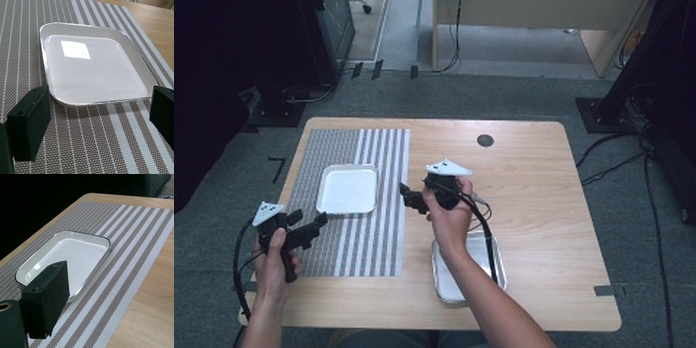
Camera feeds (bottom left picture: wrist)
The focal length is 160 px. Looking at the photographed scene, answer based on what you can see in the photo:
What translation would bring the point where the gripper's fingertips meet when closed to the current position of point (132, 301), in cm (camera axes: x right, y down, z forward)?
(3.8, 5.1, 10.6)

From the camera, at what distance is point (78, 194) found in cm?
96.4

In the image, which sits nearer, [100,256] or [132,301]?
[132,301]

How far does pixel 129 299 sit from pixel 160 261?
83 mm

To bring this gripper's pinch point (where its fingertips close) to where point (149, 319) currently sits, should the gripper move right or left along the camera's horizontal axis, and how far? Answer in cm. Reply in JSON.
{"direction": "right", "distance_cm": 5.4}

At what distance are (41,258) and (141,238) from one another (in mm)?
211

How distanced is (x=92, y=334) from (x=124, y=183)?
47.36 inches

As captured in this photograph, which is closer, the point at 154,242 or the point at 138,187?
the point at 154,242

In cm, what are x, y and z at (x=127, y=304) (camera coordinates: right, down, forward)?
(5.6, 6.2, 21.5)

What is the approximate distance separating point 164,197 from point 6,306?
181.1 cm

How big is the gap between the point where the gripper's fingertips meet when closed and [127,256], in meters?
0.174

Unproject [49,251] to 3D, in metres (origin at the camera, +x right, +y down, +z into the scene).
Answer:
(-0.081, -0.021, 0.360)

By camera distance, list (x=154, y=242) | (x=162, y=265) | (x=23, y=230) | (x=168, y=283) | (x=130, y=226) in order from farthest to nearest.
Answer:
(x=23, y=230) > (x=130, y=226) > (x=154, y=242) > (x=162, y=265) > (x=168, y=283)

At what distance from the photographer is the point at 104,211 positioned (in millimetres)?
410

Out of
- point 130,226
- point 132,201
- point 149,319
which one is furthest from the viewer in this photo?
point 132,201

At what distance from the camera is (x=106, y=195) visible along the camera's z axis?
47.0 centimetres

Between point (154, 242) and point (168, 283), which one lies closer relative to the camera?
point (168, 283)

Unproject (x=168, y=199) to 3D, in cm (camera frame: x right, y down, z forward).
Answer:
(19.7, -14.9, 35.6)

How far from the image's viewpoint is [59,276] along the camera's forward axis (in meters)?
0.085

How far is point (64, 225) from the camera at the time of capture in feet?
1.385

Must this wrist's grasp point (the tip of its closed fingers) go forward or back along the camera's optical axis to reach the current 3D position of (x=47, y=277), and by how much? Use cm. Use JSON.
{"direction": "back", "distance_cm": 3.0}

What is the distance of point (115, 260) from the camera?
10.99 inches

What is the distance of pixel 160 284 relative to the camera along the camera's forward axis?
21.7 cm

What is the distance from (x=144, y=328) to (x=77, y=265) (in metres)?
0.163

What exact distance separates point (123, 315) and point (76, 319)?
68 mm

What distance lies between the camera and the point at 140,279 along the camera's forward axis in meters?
0.235

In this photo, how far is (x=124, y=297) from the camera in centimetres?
22.4
